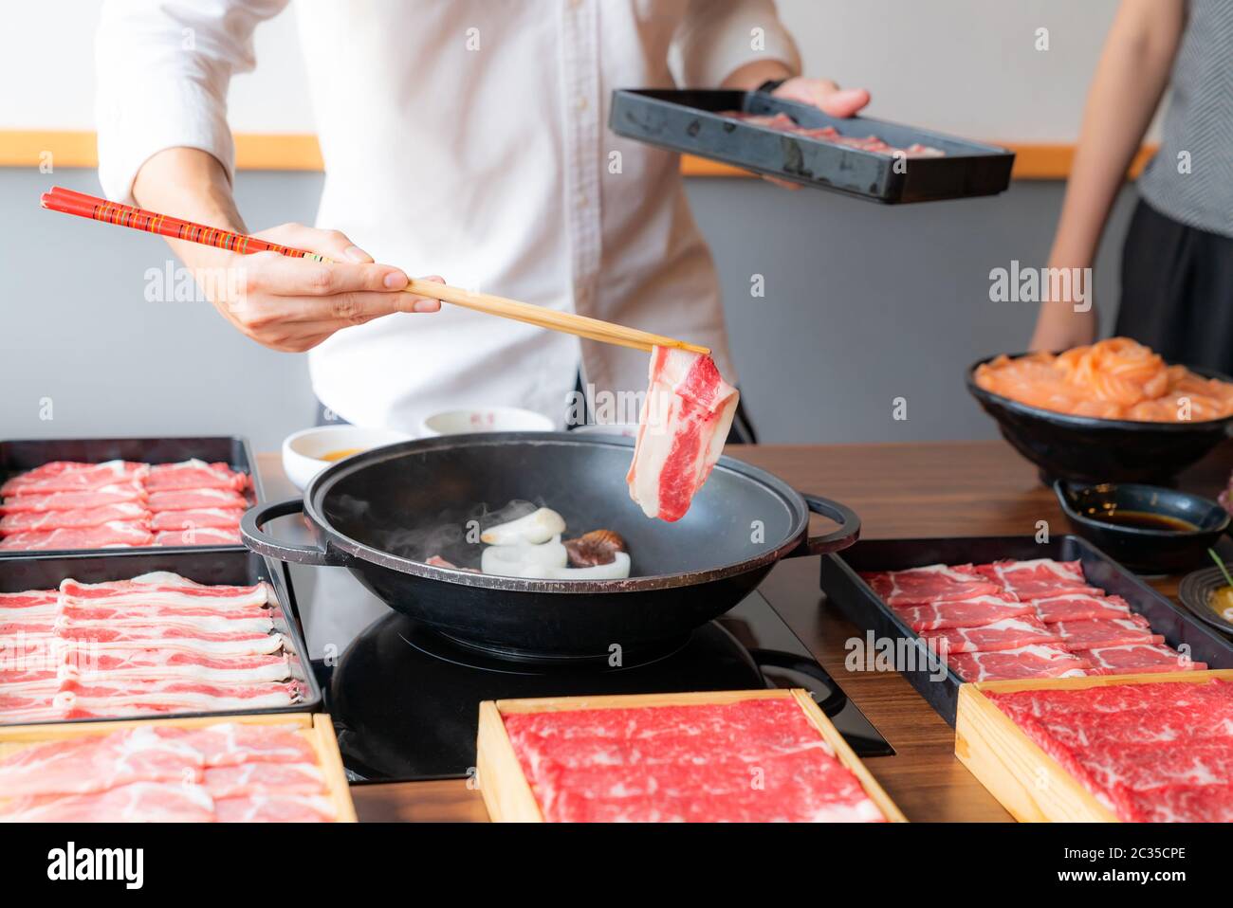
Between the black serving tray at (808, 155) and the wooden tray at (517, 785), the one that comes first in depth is the wooden tray.
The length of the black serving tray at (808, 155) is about 28.6 centimeters.
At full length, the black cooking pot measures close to 36.5 centimeters.
